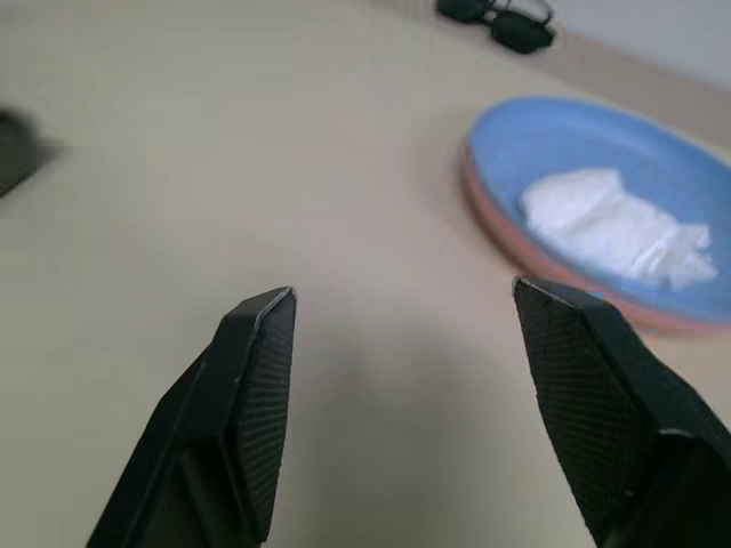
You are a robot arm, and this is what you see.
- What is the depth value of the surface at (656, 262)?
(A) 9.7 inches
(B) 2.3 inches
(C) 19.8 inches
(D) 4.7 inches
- (A)
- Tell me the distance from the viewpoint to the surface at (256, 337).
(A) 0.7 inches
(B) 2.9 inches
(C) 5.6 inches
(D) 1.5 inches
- (B)
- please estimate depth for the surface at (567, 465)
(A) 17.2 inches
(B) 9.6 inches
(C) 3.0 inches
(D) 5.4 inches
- (C)
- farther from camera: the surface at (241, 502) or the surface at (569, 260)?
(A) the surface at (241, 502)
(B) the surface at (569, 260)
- (B)
